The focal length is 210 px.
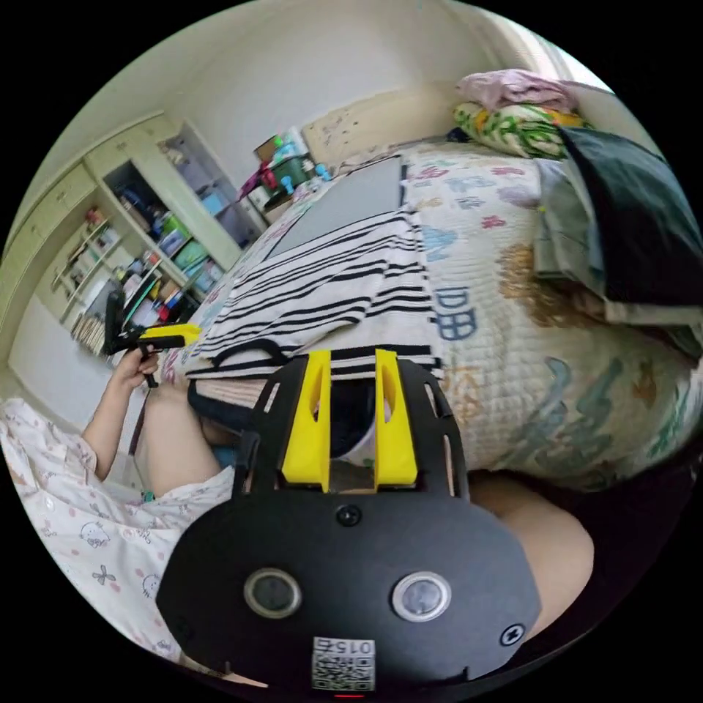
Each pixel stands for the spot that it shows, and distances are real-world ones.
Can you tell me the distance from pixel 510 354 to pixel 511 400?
6.0 centimetres

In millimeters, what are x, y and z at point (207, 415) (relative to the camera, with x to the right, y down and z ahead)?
(-391, 153, 466)

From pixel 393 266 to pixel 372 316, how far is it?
126 mm

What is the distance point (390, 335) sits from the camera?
302mm

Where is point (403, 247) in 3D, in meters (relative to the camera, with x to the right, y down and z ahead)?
(0.108, -0.239, 0.400)

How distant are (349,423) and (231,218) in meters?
4.244

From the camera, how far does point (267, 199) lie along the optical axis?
7.155 ft

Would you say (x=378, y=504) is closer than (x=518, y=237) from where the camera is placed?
Yes

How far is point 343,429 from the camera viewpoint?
0.288 meters

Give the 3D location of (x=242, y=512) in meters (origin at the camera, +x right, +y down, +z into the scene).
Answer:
(-0.031, 0.043, 0.043)

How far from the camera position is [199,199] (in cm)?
222.7

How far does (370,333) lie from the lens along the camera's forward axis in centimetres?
31.8

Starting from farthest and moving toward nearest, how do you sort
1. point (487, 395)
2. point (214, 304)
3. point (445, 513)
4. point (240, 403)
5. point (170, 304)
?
point (170, 304) > point (214, 304) > point (240, 403) > point (487, 395) > point (445, 513)

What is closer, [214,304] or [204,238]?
[214,304]

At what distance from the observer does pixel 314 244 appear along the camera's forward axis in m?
0.605

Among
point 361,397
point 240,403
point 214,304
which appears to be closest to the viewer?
point 361,397

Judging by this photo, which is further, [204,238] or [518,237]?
[204,238]

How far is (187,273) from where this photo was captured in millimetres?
2362

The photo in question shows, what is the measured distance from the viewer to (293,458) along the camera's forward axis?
0.212ft

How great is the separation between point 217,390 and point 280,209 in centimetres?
257.5

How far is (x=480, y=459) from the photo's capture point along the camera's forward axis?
0.774 feet

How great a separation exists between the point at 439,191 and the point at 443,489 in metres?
0.821

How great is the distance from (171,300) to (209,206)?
170.3 cm
